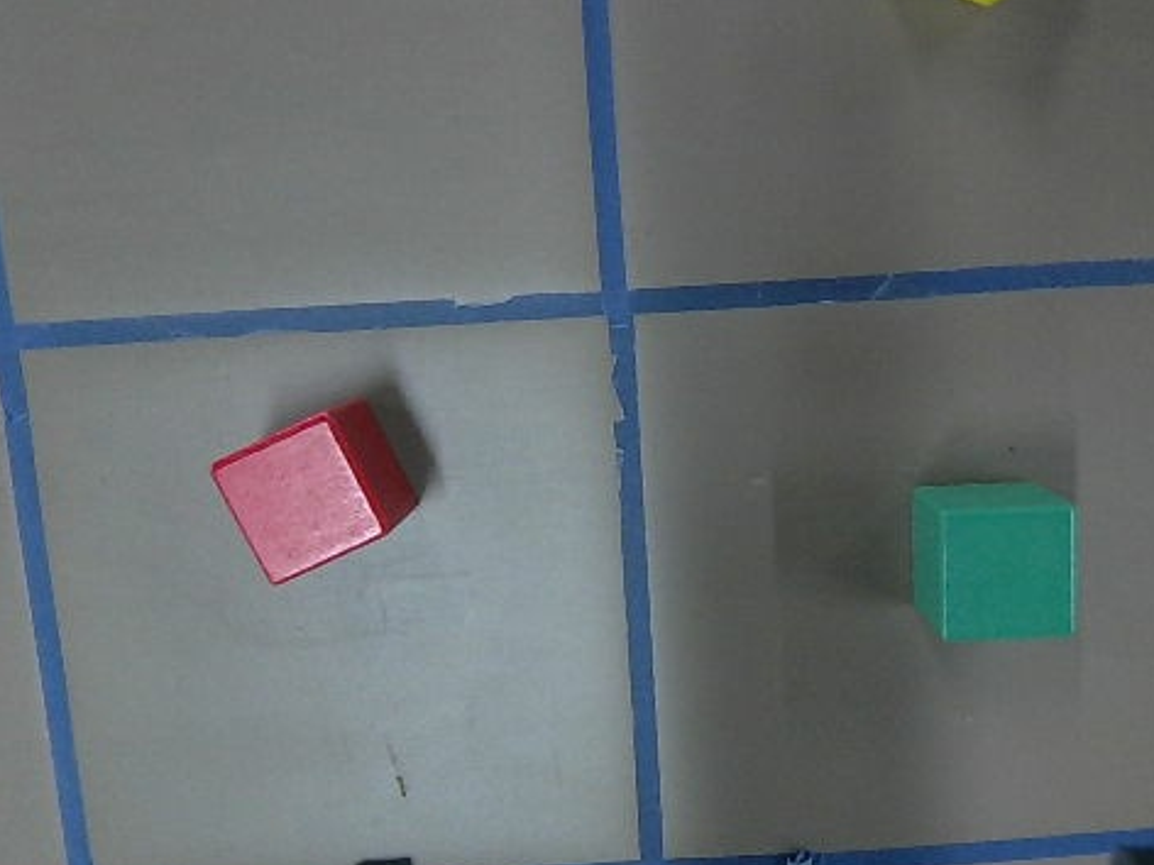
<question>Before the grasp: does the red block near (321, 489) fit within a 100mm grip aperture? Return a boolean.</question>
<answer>true</answer>
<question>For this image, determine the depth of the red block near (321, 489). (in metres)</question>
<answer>about 0.403m</answer>
